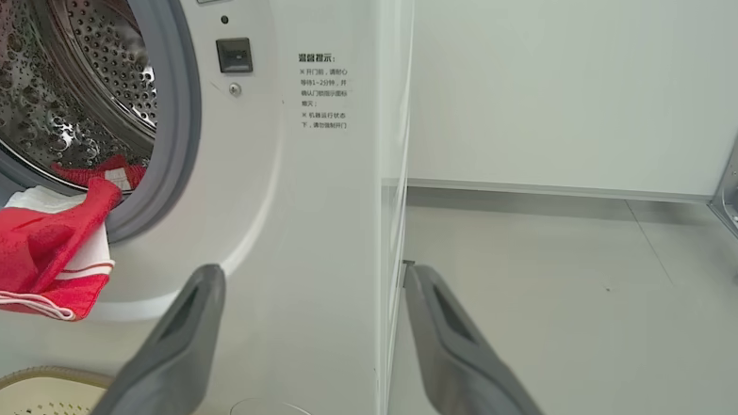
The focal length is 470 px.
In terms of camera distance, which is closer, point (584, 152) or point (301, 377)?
point (301, 377)

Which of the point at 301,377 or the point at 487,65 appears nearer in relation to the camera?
the point at 301,377

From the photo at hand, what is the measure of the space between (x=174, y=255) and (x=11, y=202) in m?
0.151

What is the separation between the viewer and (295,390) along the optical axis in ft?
1.326

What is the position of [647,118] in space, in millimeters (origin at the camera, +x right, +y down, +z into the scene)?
(439, -141, 817)

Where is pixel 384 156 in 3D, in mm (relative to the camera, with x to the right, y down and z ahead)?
(8, -31, 294)

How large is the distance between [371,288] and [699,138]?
0.735 m

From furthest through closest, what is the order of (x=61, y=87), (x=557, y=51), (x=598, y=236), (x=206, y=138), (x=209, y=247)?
(x=598, y=236)
(x=557, y=51)
(x=61, y=87)
(x=209, y=247)
(x=206, y=138)

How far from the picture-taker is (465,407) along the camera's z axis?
75mm

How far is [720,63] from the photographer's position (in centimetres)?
75.3

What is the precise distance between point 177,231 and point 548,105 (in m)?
0.673

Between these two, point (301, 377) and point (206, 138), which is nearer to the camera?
point (206, 138)

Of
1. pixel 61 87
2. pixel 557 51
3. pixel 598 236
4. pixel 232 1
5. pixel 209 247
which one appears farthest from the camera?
pixel 598 236

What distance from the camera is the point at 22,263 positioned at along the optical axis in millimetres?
287

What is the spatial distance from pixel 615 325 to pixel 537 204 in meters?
0.319

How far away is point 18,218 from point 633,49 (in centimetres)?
82.4

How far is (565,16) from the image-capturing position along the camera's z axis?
2.435ft

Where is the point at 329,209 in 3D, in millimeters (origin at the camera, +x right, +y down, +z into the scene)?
(-26, 1, 302)

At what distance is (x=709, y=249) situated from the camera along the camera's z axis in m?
0.868

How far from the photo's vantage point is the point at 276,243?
32.0 centimetres

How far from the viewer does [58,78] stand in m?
0.593

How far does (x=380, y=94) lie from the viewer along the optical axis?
0.869ft

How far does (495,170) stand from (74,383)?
0.751m
